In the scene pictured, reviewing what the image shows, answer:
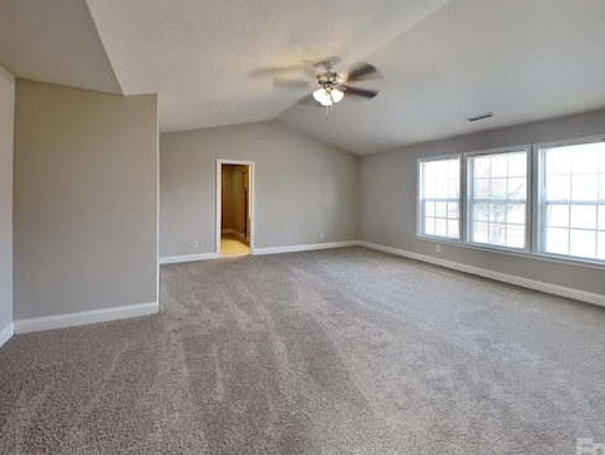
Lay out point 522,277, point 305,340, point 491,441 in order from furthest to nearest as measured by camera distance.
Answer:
point 522,277, point 305,340, point 491,441

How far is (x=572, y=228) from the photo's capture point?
3837 mm

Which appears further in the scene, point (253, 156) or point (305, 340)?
point (253, 156)

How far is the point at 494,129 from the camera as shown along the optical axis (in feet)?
14.8

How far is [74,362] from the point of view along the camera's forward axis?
95.8 inches

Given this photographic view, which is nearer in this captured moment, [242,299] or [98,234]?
[98,234]

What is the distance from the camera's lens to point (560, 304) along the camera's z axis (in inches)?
142

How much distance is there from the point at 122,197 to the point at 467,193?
15.9 feet

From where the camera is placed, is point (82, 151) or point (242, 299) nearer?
point (82, 151)

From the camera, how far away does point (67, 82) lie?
9.04 feet

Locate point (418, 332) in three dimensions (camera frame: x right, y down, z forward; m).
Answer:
(1.07, 0.95, 2.94)

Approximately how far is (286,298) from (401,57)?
298 centimetres

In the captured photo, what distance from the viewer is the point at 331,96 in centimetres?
301

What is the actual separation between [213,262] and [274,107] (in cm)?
295

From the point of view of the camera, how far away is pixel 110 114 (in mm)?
3050

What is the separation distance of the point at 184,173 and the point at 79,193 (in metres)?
2.97

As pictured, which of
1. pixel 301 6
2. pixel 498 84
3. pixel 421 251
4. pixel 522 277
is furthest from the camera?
pixel 421 251

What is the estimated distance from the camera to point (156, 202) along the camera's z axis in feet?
10.8

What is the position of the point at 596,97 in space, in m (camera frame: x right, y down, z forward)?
(3.09, -1.36, 3.21)

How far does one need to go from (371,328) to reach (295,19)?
8.72 ft

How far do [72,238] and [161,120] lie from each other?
238cm

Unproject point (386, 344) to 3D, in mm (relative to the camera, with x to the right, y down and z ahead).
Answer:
(711, 978, 2703)

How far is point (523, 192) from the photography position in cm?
428
